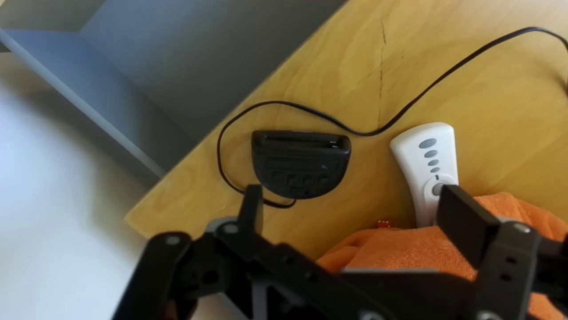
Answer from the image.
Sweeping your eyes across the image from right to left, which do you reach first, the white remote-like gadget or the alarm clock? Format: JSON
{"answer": "the white remote-like gadget"}

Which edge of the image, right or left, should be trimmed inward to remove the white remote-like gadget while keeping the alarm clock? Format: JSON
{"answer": "right"}

